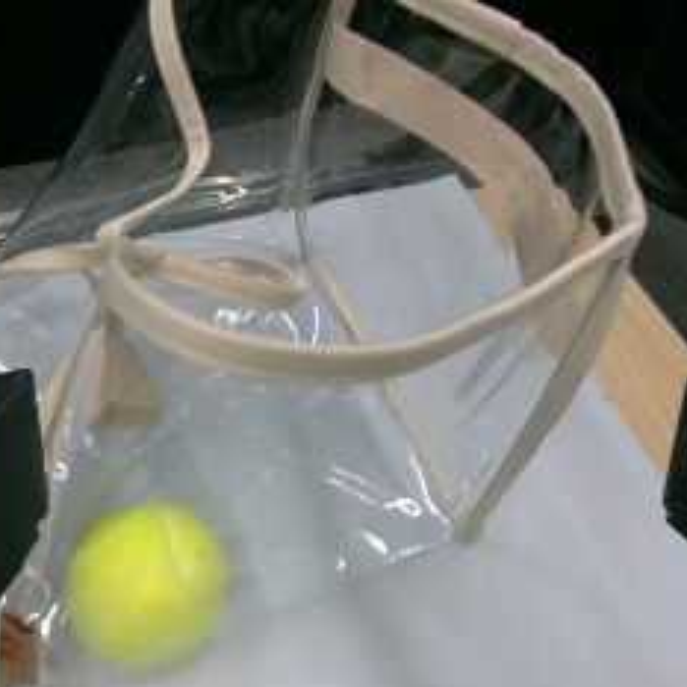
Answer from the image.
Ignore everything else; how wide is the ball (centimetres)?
6.9

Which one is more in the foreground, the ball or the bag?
ball

